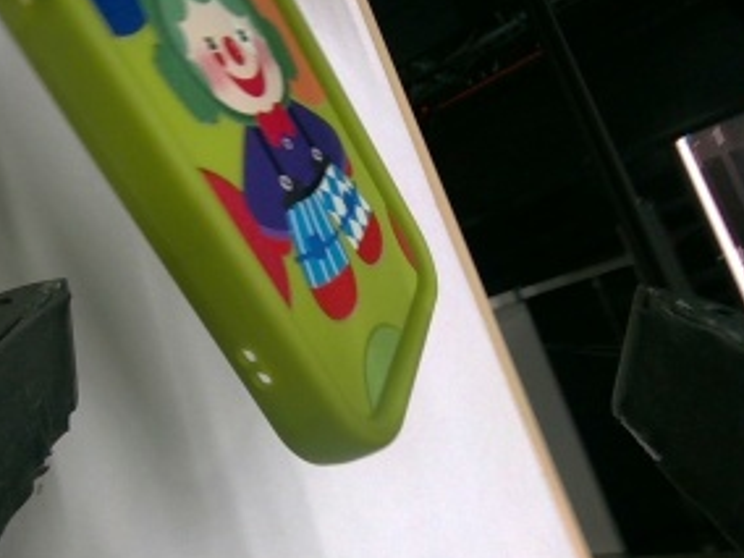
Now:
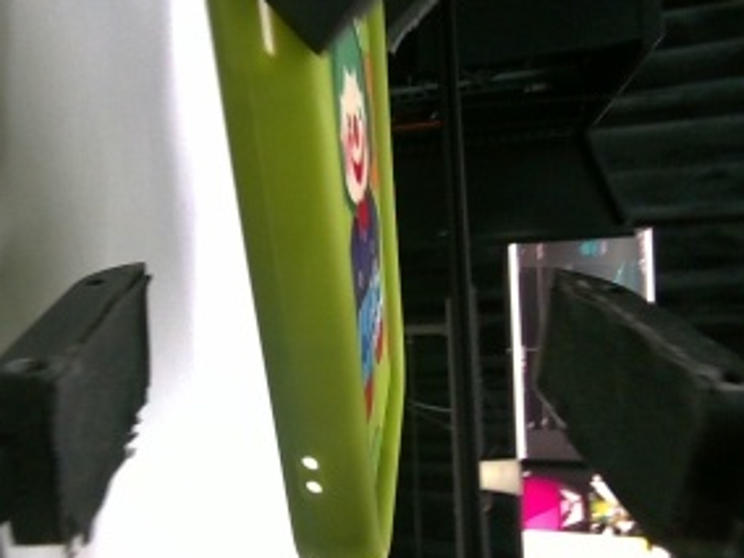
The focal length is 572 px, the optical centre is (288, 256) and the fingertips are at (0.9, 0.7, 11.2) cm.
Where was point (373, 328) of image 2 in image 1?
[341, 230]
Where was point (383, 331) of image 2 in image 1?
[381, 234]
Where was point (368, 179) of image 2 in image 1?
[285, 92]
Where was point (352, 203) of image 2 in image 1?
[239, 114]
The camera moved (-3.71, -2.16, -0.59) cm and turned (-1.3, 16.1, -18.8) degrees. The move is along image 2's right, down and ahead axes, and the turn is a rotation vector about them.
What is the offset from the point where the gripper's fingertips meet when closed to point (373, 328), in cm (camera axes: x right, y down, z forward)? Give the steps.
Same point in image 1: (341, 230)
Lens distortion: small
Without the rotation = (341, 230) rotated by (1.3, -16.1, 18.8) degrees = (190, 209)
Parallax in x = 190 - 373 = -183 px
Pixels from centre = 190 - 288 = -98 px
Depth = (focal length * move right - pixels from centre * move ahead) / parallax = (572 * (-3.71) - (-98) * (-0.59)) / (-183) = (-2122.12 - 57.82) / (-183) = -2179.94 / (-183) = 11.9 cm
Right of the camera = (x - centre x) * depth / focal length = (373 - 288) * 11.9 / 572 = 1.8 cm
Down from the camera = (y - centre y) * depth / focal length = (328 - 256) * 11.9 / 572 = 1.5 cm
Offset = (right, down, depth) - fingertips = (1.8, 1.5, 11.9) - (0.9, 0.7, 11.2) = (0.9, 0.8, 0.7) cm
Between the fingers? maybe
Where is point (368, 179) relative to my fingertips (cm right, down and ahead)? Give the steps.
Same point in image 1: (285, 92)
Lens distortion: small
Without the rotation = (285, 92) rotated by (1.3, -16.1, 18.8) degrees = (181, 54)
Parallax in x = 181 - 368 = -187 px
Pixels from centre = 181 - 288 = -107 px
Depth = (focal length * move right - pixels from centre * move ahead) / parallax = (572 * (-3.71) - (-107) * (-0.59)) / (-187) = (-2122.12 - 63.13) / (-187) = -2185.25 / (-187) = 11.7 cm
Right of the camera = (x - centre x) * depth / focal length = (368 - 288) * 11.7 / 572 = 1.6 cm
Down from the camera = (y - centre y) * depth / focal length = (179 - 256) * 11.7 / 572 = -1.6 cm
Offset = (right, down, depth) - fingertips = (1.6, -1.6, 11.7) - (0.9, 0.7, 11.2) = (0.7, -2.3, 0.5) cm
Between the fingers? no
